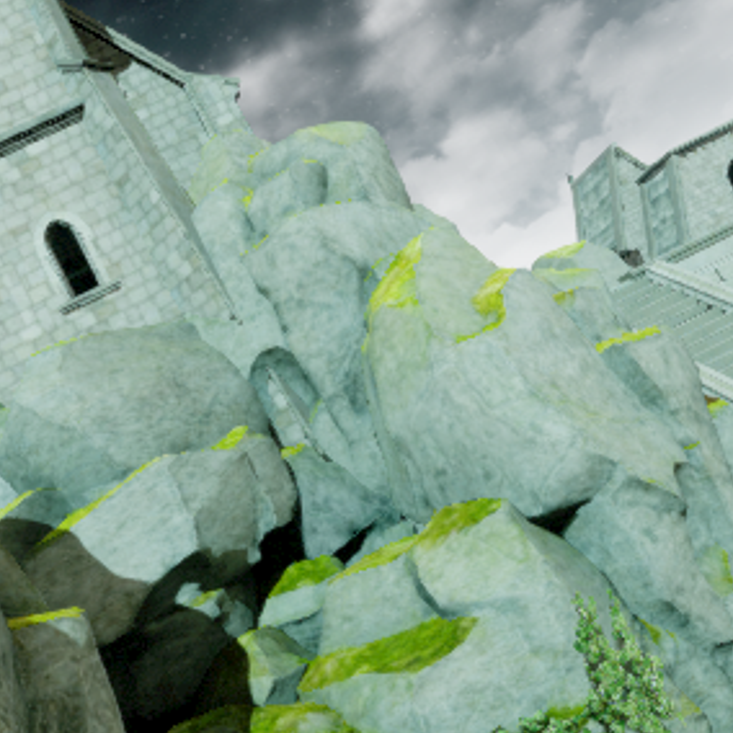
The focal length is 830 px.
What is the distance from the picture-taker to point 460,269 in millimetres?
14338

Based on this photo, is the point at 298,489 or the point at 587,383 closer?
the point at 587,383

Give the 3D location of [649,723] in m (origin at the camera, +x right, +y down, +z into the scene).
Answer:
(3.24, 4.28, 10.63)

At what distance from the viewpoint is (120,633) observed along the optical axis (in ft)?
40.3

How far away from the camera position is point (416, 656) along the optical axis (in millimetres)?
11189

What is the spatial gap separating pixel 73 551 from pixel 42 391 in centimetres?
291

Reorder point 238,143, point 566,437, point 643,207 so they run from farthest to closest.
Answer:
point 643,207
point 238,143
point 566,437

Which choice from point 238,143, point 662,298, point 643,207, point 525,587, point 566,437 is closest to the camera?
point 525,587

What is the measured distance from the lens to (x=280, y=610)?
46.5ft

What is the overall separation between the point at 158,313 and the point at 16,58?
23.5 ft

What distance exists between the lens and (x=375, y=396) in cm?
1432

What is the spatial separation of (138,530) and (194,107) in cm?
1349

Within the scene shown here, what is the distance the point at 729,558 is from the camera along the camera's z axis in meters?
13.5

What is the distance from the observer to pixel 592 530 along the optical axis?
1248cm

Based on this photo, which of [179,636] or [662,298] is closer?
[179,636]

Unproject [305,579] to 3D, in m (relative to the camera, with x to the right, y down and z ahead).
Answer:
(-1.15, 3.73, 14.47)

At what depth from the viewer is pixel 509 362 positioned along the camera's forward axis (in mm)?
12501

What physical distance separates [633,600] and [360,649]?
3886mm

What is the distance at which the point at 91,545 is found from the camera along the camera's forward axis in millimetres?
12540

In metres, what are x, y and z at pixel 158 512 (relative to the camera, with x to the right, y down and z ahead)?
(-3.31, 2.30, 12.58)

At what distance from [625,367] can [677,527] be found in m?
2.62

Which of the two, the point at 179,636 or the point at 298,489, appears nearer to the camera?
the point at 179,636

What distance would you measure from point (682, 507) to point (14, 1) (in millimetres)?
17743
